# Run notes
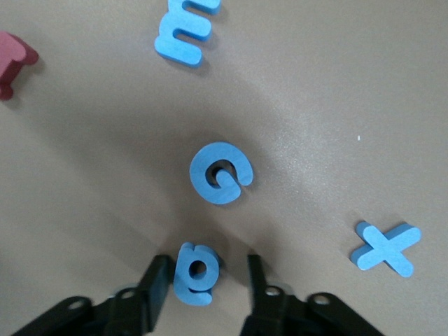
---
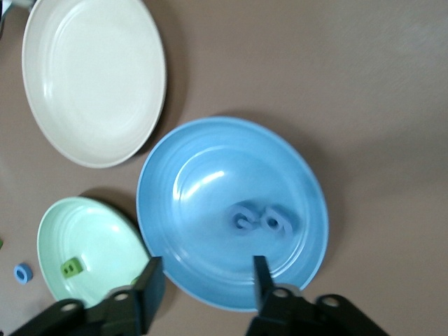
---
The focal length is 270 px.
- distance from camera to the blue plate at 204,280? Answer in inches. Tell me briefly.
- 12.0 in or so.
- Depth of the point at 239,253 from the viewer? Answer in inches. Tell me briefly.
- Maybe 11.3 in.
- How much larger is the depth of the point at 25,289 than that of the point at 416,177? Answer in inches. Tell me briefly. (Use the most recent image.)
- Roughly 9.9 in.
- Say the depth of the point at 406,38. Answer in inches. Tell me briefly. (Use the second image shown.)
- About 8.0 in from the camera.
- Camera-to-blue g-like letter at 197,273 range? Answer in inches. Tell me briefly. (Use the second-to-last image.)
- Close to 6.0 in.
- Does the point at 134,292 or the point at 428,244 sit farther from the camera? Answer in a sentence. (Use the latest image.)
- I think the point at 428,244.
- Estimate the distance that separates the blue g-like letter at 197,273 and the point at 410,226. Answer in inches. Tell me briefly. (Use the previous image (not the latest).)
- Around 4.7 in, point to point.
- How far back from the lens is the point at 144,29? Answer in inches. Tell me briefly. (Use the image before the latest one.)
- Approximately 5.4 in.
